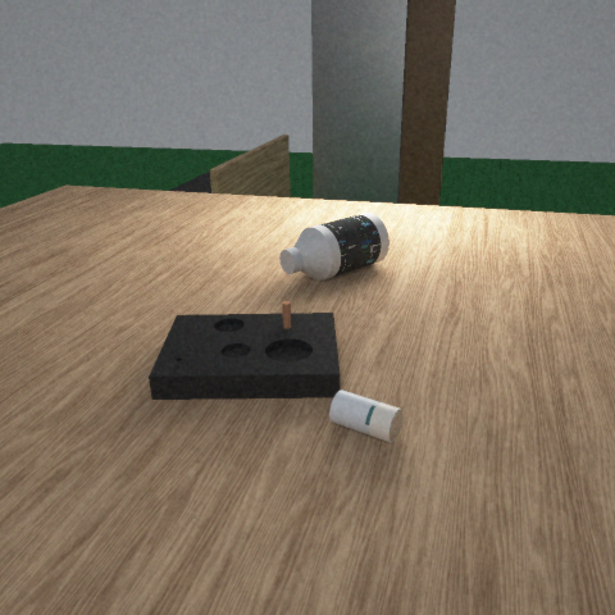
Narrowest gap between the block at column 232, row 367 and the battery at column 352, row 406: 21 millimetres
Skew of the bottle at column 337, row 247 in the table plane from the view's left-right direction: 39°
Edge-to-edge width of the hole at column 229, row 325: 30 millimetres
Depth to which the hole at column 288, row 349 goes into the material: 9 millimetres
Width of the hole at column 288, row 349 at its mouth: 43 millimetres
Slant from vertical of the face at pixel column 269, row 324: 90°
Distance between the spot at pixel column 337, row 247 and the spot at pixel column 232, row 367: 257 millimetres
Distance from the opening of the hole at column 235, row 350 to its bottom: 5 millimetres
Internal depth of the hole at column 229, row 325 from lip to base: 6 millimetres
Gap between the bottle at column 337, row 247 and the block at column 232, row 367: 109 millimetres
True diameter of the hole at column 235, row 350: 26 millimetres
